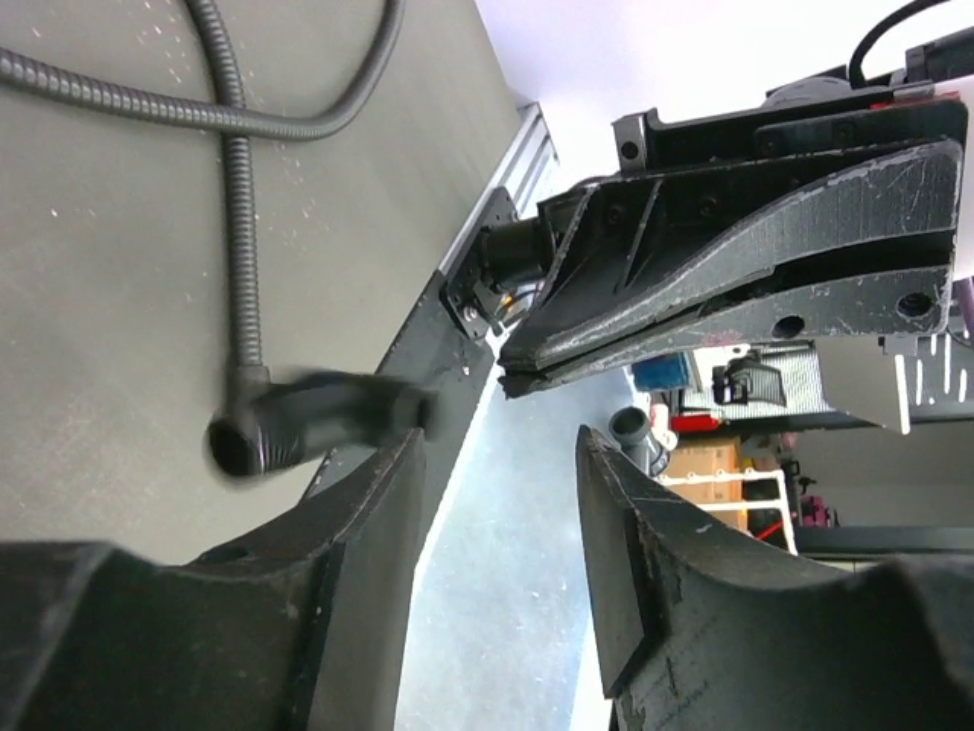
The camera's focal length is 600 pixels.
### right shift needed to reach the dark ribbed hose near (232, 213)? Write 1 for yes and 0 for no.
0

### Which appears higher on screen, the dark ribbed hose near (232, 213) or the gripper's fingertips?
The dark ribbed hose near (232, 213) is higher in the picture.

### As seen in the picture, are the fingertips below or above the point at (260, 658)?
The fingertips appear above the point at (260, 658) in the picture.

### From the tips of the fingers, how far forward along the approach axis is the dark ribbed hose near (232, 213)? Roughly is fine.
About 19 centimeters along the axis.

